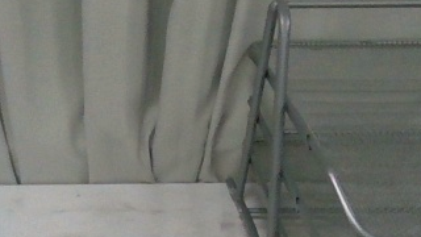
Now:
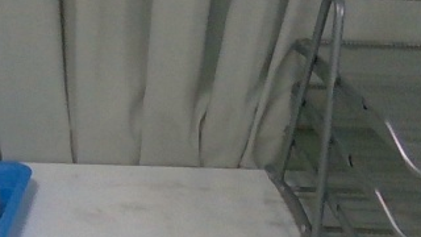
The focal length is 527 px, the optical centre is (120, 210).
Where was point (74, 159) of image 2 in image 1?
[18, 180]
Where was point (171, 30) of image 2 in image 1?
[106, 42]
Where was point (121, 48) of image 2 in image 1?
[53, 61]
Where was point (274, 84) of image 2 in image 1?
[228, 95]
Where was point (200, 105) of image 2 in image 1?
[148, 120]
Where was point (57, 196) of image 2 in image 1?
out of view
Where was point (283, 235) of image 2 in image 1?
out of view
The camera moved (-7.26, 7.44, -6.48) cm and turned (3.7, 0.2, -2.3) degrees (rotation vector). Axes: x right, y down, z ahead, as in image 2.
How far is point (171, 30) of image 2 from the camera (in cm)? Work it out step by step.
In image 1: (106, 42)
Lens distortion: small
Corrected for the turn = (106, 42) rotated by (-3.7, -0.2, 2.3) degrees = (110, 78)
Shift in x = 110 - 171 = -61 px
Pixels from centre = 110 - 120 = -10 px
Depth = (focal length * move right - pixels from centre * move ahead) / shift = (527 * (-7.26) - (-10) * (-6.48)) / (-61) = (-3826.02 - 64.8) / (-61) = -3890.82 / (-61) = 63.8 cm
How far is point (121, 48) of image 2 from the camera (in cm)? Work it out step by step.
In image 1: (53, 61)
Lens distortion: small
Corrected for the turn = (53, 61) rotated by (-3.7, -0.2, 2.3) degrees = (57, 95)
Shift in x = 57 - 121 = -64 px
Pixels from centre = 57 - 120 = -63 px
Depth = (focal length * move right - pixels from centre * move ahead) / shift = (527 * (-7.26) - (-63) * (-6.48)) / (-64) = (-3826.02 - 408.24) / (-64) = -4234.26 / (-64) = 66.2 cm
